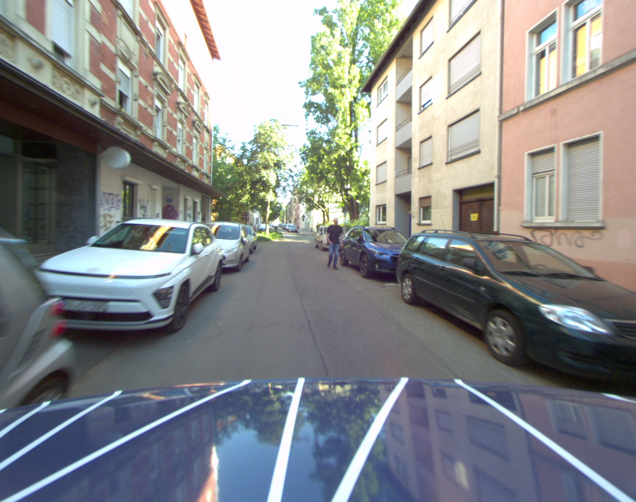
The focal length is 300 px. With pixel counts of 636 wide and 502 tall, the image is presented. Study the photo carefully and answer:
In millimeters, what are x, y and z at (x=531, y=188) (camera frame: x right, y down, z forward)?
(5780, -1726, 8510)

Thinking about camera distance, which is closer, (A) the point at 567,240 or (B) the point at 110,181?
(A) the point at 567,240

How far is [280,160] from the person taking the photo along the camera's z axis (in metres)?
26.6

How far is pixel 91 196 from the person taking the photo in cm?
742

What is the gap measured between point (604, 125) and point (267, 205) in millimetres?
26615

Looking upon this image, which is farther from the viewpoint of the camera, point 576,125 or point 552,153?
point 552,153

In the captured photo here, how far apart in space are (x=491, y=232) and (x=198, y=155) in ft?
54.2

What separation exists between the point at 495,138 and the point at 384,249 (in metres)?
5.29

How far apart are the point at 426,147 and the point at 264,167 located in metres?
16.4

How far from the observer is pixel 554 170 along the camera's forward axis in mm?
7902

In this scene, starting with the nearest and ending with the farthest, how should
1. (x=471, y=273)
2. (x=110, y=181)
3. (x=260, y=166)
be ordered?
(x=471, y=273)
(x=110, y=181)
(x=260, y=166)

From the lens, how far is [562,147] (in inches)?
293

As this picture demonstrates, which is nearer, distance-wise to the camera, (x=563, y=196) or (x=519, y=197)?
(x=563, y=196)

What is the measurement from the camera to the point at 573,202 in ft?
24.4

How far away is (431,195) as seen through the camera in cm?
1399

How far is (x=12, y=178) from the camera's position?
273 inches

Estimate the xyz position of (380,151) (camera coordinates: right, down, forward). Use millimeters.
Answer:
(4188, -6729, 20384)

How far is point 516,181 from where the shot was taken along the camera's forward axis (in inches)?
352

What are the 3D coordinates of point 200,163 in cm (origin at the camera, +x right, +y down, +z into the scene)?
(-777, -579, 1934)

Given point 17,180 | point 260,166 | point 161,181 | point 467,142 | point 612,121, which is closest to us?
point 612,121

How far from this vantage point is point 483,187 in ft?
34.8

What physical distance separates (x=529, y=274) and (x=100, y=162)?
9.35 meters

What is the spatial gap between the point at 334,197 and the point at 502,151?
3960 centimetres
